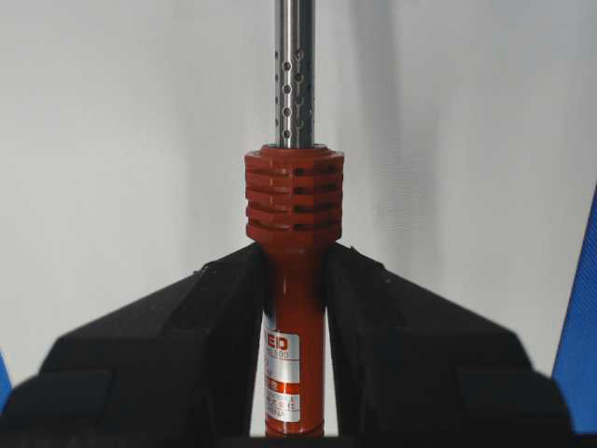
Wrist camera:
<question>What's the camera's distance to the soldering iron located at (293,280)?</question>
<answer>149 mm.</answer>
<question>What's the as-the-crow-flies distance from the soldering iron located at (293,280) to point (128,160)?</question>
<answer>82 mm.</answer>
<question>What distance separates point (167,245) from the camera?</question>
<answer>216 mm.</answer>
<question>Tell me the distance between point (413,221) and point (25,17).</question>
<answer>143 mm.</answer>
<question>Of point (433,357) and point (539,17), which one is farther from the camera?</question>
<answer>Point (539,17).</answer>
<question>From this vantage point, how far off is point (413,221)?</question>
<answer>223 mm.</answer>
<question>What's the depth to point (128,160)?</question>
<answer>199 mm.</answer>
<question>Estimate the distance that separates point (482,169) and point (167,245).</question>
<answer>115 mm.</answer>
